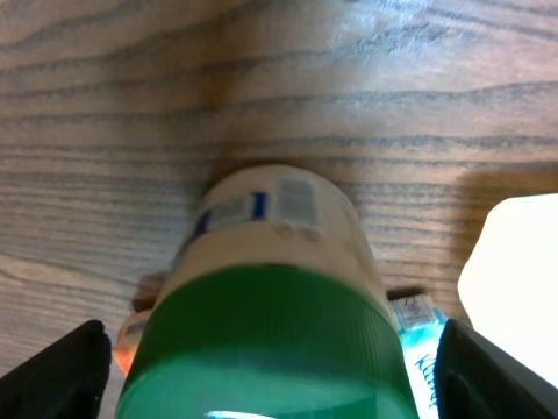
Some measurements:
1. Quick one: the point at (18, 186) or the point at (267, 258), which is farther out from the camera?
Measured from the camera, the farther of the point at (267, 258) and the point at (18, 186) is the point at (18, 186).
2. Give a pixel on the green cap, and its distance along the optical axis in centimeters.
(273, 338), 6.7 centimetres
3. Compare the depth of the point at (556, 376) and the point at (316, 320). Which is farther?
Out of the point at (556, 376) and the point at (316, 320), the one further from the camera is the point at (556, 376).
